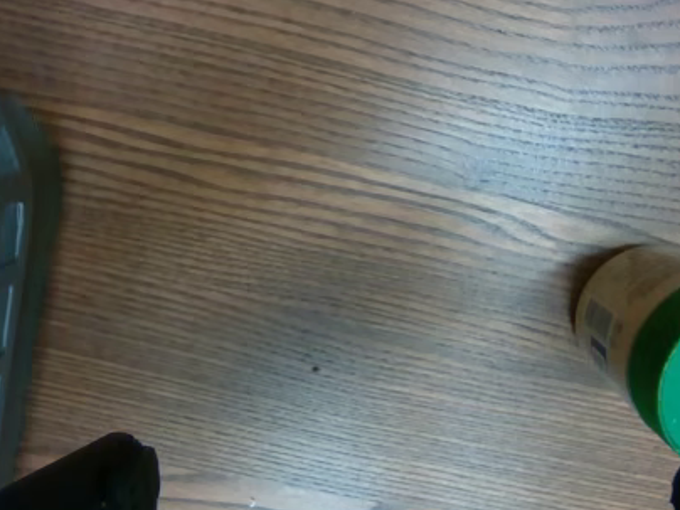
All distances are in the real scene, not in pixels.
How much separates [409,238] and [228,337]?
9.6 cm

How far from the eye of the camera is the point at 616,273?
8.53 inches

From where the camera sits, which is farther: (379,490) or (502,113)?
(379,490)

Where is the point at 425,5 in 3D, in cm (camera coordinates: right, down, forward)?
(3.5, -10.3, 22.6)

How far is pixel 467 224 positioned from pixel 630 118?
85 millimetres

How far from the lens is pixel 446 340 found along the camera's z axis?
25.2 centimetres

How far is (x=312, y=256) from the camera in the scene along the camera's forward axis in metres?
0.25

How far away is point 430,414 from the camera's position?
0.852 feet

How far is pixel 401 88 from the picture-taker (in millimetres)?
233

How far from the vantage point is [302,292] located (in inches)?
9.98

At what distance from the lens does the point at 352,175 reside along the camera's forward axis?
0.24 metres

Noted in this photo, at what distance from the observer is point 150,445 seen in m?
0.27

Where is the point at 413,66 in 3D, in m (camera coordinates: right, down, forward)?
(0.031, -0.079, 0.231)

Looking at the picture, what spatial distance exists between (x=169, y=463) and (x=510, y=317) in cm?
18.0

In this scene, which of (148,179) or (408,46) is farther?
(148,179)

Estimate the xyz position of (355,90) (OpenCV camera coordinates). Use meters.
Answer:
(0.007, -0.070, 0.235)

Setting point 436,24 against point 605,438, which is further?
point 605,438

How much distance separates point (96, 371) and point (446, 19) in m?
0.22

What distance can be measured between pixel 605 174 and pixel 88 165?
225mm

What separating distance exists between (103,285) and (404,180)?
0.470 ft

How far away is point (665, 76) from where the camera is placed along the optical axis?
22.2cm
